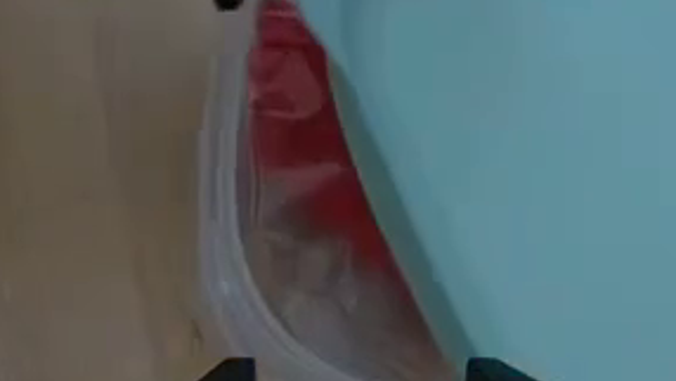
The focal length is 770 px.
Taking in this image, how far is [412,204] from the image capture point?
0.535ft

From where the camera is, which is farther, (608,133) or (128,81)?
(128,81)

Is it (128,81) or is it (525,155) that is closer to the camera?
(525,155)

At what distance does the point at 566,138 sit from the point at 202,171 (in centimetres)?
10.3

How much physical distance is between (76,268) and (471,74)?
0.116m

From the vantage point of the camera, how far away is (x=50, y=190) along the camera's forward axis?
211mm

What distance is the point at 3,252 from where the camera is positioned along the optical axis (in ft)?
0.653

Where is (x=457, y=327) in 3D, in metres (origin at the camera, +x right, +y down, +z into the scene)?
(0.025, 0.029, 0.162)

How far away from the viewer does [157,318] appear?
0.695ft

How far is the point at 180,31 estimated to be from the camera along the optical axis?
0.246m

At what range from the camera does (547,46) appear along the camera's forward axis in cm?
19.4

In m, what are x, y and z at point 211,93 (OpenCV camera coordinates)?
(-0.039, -0.029, 0.237)

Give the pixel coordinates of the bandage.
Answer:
(306, 147)

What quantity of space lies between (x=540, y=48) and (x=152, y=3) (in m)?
0.122

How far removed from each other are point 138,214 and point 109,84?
0.041 meters

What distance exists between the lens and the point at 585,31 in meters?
0.202

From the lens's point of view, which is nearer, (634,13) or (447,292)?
(447,292)

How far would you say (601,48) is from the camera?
204mm
